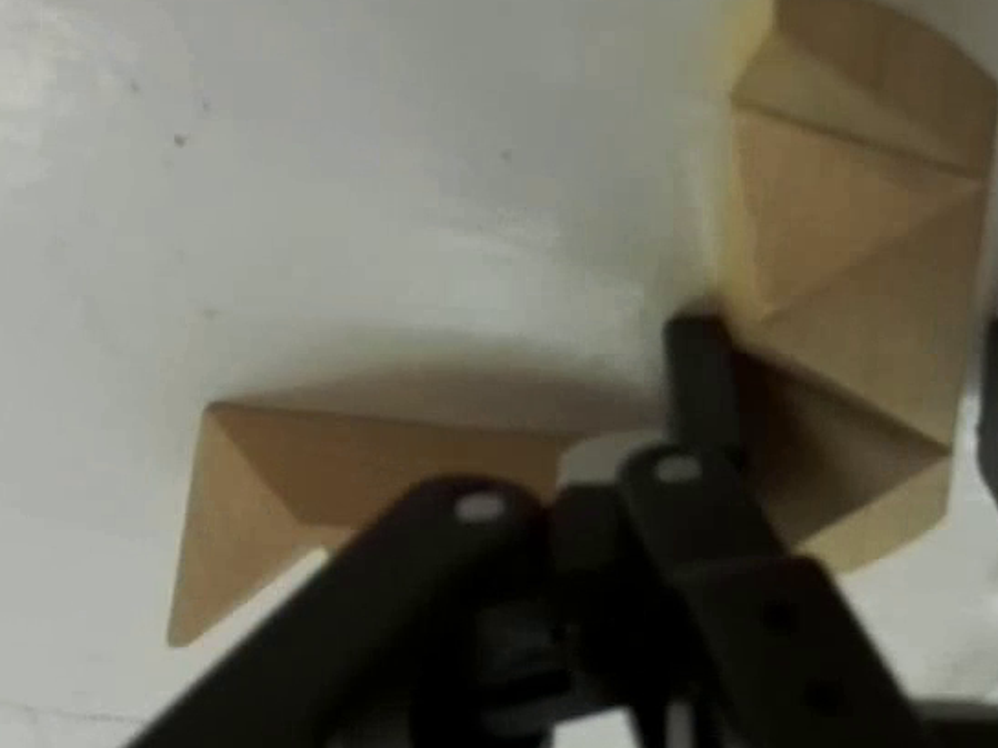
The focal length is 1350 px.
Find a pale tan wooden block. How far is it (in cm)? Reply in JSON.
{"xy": [839, 63], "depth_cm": 13.5}
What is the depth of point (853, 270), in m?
0.138
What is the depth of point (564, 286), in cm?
16.3
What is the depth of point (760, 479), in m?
0.148
